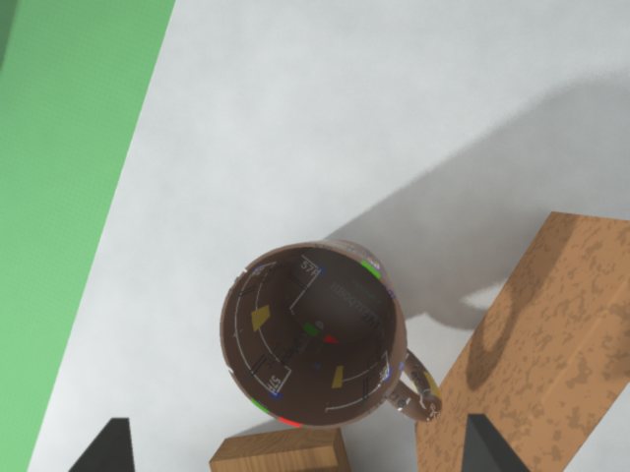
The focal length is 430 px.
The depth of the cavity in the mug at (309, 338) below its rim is 2.9 inches.
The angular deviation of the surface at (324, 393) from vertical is 5 degrees.
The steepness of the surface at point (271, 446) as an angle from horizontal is 90 degrees.
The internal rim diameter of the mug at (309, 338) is 2.8 inches.
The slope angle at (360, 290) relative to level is 0 degrees.
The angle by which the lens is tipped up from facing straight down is 12 degrees.
